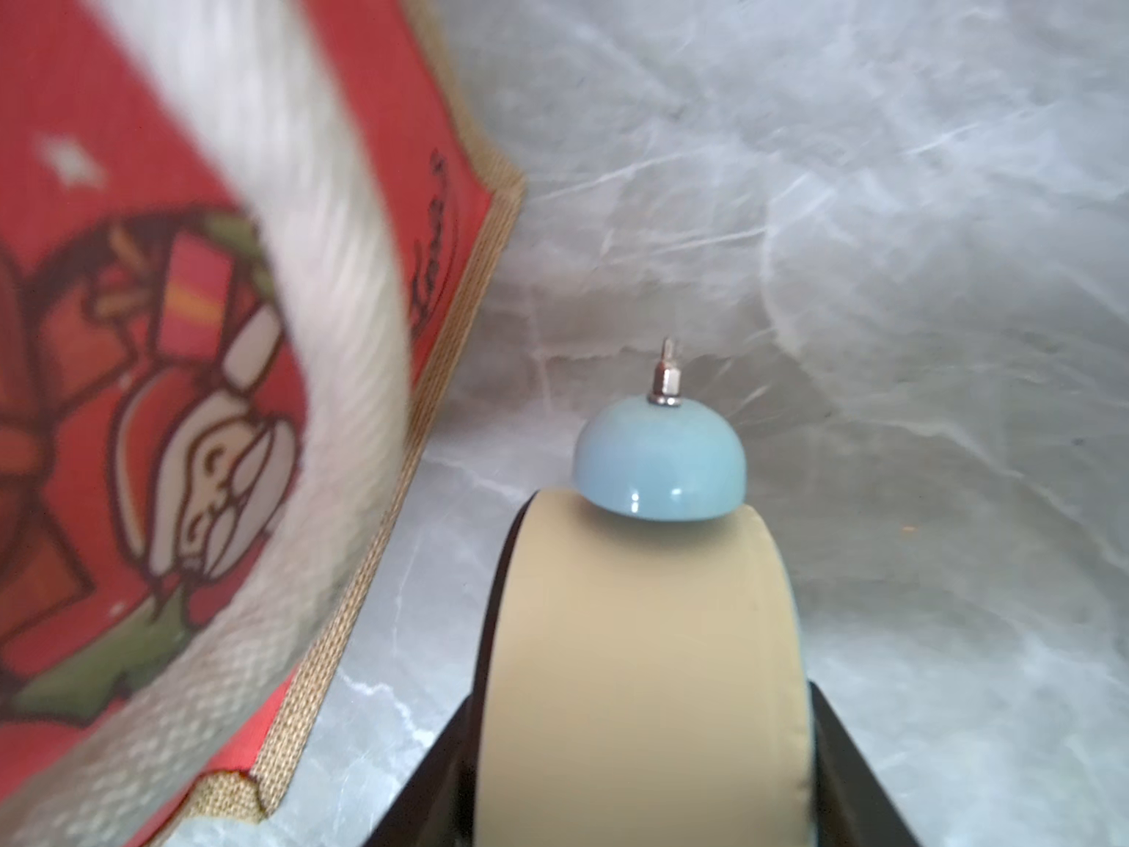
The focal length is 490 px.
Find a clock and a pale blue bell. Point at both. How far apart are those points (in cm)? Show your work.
Clock: at (641, 648), depth ≈ 7.4 cm
Pale blue bell: at (659, 461), depth ≈ 8.3 cm
Offset across the image ≈ 2.6 cm
Depth offset = 8.3 − 7.4 = 0.9 cm
Total distance = √(offset across the image² + depth offset²) = √(2.6² + 0.9²) = 2.8 cm
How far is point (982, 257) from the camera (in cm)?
19.5
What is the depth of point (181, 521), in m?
0.085
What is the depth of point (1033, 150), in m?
0.201
